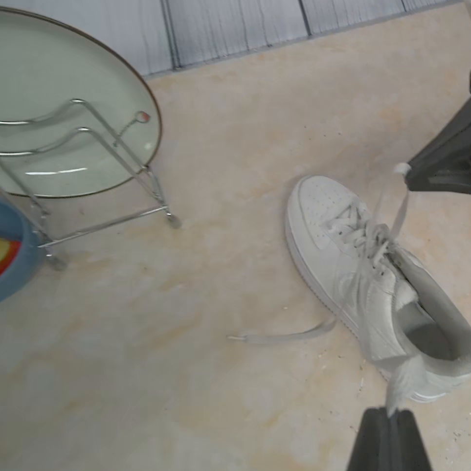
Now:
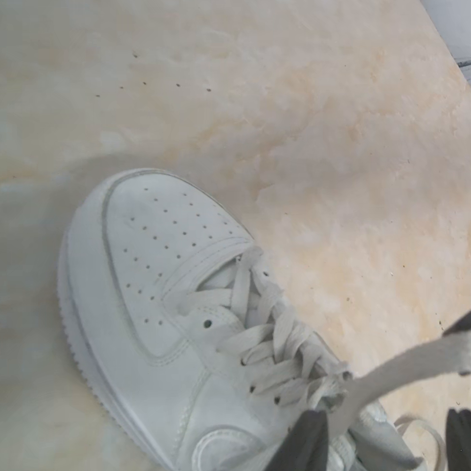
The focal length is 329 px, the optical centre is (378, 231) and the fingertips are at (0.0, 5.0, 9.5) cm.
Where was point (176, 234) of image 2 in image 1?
[326, 198]
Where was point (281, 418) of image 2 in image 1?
[370, 263]
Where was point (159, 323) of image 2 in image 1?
[322, 236]
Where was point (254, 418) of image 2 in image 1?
[359, 267]
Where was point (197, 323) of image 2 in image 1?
[336, 233]
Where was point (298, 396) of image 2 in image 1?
[375, 252]
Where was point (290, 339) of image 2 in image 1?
[373, 232]
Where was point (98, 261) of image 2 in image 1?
[298, 216]
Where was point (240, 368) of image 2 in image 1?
[354, 248]
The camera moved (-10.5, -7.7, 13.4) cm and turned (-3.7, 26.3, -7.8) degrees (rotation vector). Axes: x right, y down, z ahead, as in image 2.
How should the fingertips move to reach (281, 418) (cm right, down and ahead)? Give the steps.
Match in image 1: (370, 263)
Lens distortion: small
With the camera's turn undone = (370, 263) rotated by (3.7, -26.3, 7.8) degrees = (203, 231)
Shift in y = 231 - 418 = -187 px
Pixels from centre = 231 - 231 = 0 px
Depth = (focal length × move down - pixels from centre × move ahead) / shift = (329 × (-7.7) - 0 × 13.4) / (-187) = (-2533.3 - 0) / (-187) = -2533.3 / (-187) = 13.5 cm
Right of the camera ≈ -4.0 cm
Down from the camera ≈ 7.2 cm
Offset = (right, down, depth) - fingertips = (-4.0, 7.2, 13.5) - (0.0, 5.0, 9.5) = (-4.0, 2.2, 4.0) cm
Between the fingers? no
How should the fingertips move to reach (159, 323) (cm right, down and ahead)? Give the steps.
Match in image 1: (322, 236)
Lens distortion: small
With the camera's turn undone = (322, 236) rotated by (3.7, -26.3, 7.8) degrees = (141, 192)
Shift in y = 192 - 323 = -131 px
Pixels from centre = 192 - 231 = -39 px
Depth = (focal length × move down - pixels from centre × move ahead) / shift = (329 × (-7.7) - (-39) × 13.4) / (-131) = (-2533.3 - (-522.6)) / (-131) = -2010.7 / (-131) = 15.3 cm
Right of the camera ≈ -10.2 cm
Down from the camera ≈ 4.0 cm
Offset = (right, down, depth) - fingertips = (-10.2, 4.0, 15.3) - (0.0, 5.0, 9.5) = (-10.2, -1.0, 5.8) cm
Between the fingers? no
